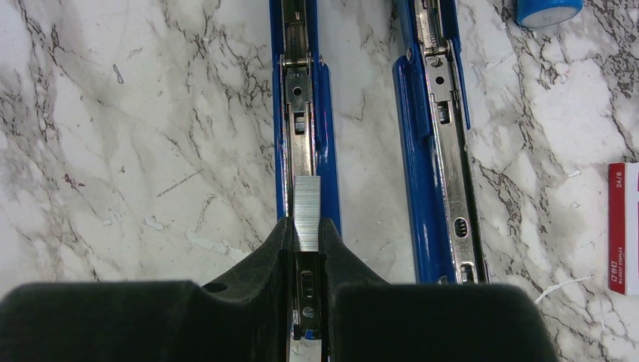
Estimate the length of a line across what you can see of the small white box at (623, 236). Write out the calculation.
Real span ≈ 6.8 cm
Opposite edges: (623, 162), (623, 294)
Span in pixels = 294 - 162 = 132 px
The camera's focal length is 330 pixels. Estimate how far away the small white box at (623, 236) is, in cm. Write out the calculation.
Depth = focal length * real span / span in pixels = 330 * 6.8 / 132 = 17.0 cm
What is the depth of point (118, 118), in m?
0.20
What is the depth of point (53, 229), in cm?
19.8
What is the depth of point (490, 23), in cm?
18.0
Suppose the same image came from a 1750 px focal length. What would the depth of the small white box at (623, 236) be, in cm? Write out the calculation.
Depth = focal length * real span / span in pixels = 1750 * 6.8 / 132 = 90.2 cm
